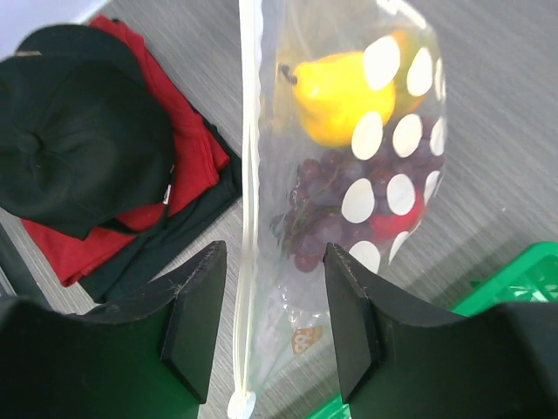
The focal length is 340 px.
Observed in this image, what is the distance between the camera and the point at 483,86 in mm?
372

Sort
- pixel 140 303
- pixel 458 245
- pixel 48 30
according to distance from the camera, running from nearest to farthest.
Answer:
pixel 140 303 → pixel 458 245 → pixel 48 30

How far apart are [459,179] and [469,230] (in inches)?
2.11

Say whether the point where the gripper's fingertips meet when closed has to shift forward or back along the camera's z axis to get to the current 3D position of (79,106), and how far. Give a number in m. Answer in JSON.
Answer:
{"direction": "forward", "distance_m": 0.116}

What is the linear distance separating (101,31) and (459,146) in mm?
426

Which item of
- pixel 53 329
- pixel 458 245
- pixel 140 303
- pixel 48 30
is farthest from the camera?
pixel 48 30

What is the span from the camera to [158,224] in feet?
1.128

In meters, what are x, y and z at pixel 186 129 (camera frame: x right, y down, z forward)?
(-0.099, -0.084, 0.360)

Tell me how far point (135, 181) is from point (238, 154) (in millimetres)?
124

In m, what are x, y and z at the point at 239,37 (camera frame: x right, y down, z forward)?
(-0.050, -0.210, 0.417)

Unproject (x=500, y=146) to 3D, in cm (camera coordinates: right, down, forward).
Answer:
(23.2, -6.6, 35.7)

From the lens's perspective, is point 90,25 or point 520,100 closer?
point 520,100

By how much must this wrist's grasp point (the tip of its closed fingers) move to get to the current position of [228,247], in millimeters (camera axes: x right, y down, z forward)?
(-52, 23, 217)

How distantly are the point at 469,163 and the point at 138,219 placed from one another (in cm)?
35.0

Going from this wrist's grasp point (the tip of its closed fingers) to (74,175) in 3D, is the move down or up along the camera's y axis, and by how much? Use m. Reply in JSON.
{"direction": "up", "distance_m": 0.046}

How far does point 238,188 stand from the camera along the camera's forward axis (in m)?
0.366

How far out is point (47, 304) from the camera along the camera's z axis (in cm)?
37.9

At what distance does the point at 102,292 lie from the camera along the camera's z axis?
357 millimetres

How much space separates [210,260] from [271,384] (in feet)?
0.877

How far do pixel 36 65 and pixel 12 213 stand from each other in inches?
5.02

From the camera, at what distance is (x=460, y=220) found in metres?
0.347

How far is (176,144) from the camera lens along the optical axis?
36.2 cm

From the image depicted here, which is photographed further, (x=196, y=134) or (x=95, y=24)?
(x=95, y=24)

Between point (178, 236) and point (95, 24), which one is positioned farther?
point (95, 24)

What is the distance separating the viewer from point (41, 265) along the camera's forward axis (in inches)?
15.18

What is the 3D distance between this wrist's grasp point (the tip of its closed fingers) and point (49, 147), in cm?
22.3

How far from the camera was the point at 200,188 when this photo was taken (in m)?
0.350
